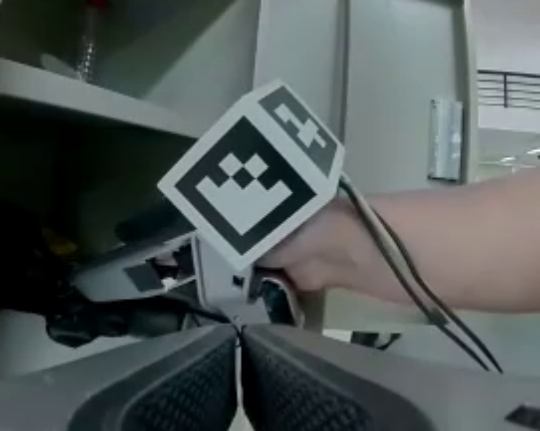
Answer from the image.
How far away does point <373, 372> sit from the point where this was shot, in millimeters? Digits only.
73
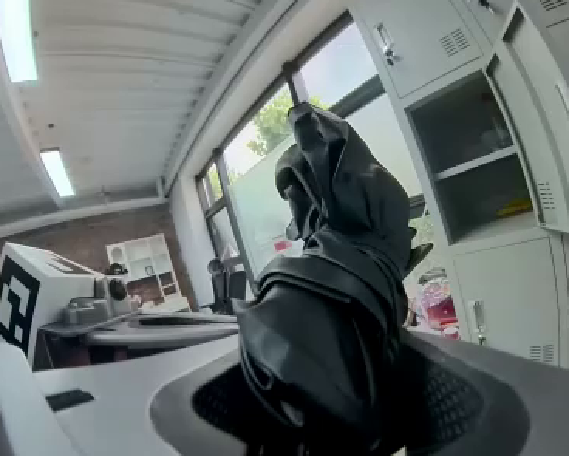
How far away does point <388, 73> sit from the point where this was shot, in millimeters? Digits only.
554
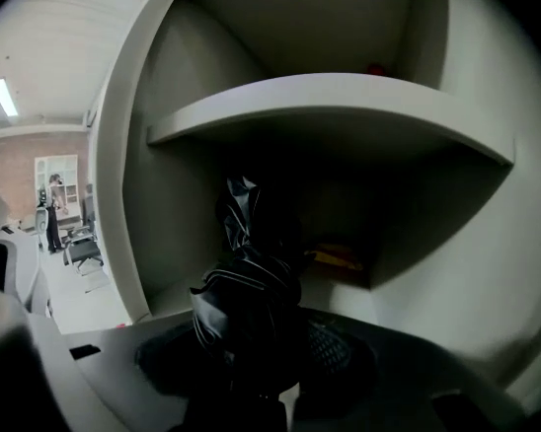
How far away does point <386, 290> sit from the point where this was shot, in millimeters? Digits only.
166
